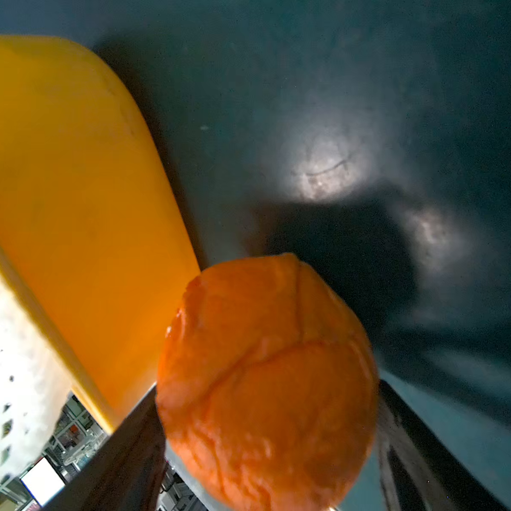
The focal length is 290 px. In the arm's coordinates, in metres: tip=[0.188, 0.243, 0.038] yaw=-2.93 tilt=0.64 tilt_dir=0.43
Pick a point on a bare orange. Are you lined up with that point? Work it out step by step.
Bare orange: at (265, 385)
Going straight down, the gripper lands at: (314, 331)
Error right in the image: about 0.007 m, ignoring height (the point only appears left of the landing spot because of the viewpoint)
Error up in the image: about 0.027 m, ignoring height (the point only appears below the landing spot because of the viewpoint)
Image right, in the arm's axes = (cos(yaw), sin(yaw)) = (cos(-2.93), sin(-2.93)) = (-0.978, -0.210)
Image up, in the arm's axes = (-sin(yaw), cos(yaw)) = (0.210, -0.978)
Move = error right * image right + error up * image up = 0.007 * (-0.978, -0.210) + 0.027 * (0.210, -0.978) = (-0.001, -0.028) m
Goal = tip + move = (0.188, 0.243) + (-0.001, -0.028) = (0.187, 0.215) m
Length of the move = sqrt((-0.001)^2 + (-0.028)^2) = 0.028 m
Lined up (within 0.02 m)? 0.028 >= 0.02, so no
